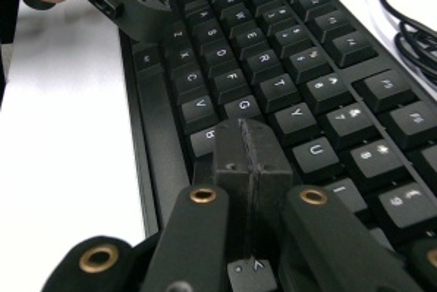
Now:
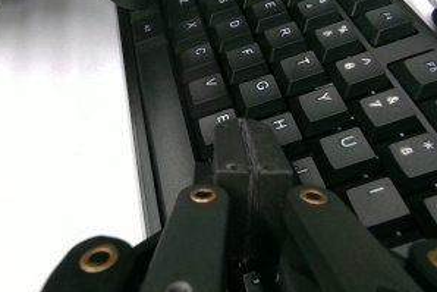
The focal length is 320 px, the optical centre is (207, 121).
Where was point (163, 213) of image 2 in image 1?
[160, 217]
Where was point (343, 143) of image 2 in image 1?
[312, 150]
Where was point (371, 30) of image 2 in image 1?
[338, 54]
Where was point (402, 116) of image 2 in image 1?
[362, 126]
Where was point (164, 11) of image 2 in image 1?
[162, 43]
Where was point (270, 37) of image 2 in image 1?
[251, 63]
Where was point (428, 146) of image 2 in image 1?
[383, 150]
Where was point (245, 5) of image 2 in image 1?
[231, 36]
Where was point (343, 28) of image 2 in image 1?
[314, 53]
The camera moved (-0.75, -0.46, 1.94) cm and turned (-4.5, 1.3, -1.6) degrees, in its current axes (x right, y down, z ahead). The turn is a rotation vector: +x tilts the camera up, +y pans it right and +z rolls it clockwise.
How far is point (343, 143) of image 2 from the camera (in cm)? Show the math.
In image 1: (312, 150)
Lens distortion: small
Without the rotation = (312, 150) rotated by (4.5, -1.3, 1.6) degrees = (303, 127)
Parallax in x = 303 - 343 = -40 px
Pixels from centre = 303 - 207 = 96 px
Depth = (focal length · move right - pixels from centre · move ahead) / parallax = (320 · (-0.75) - 96 · 1.94) / (-40) = (-240 - 186.24) / (-40) = -426.24 / (-40) = 10.7 cm
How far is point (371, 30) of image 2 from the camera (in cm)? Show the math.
In image 1: (338, 54)
Lens distortion: small
Without the rotation = (338, 54) rotated by (4.5, -1.3, 1.6) degrees = (334, 32)
Parallax in x = 334 - 371 = -37 px
Pixels from centre = 334 - 207 = 127 px
Depth = (focal length · move right - pixels from centre · move ahead) / parallax = (320 · (-0.75) - 127 · 1.94) / (-37) = (-240 - 246.38) / (-37) = -486.38 / (-37) = 13.1 cm
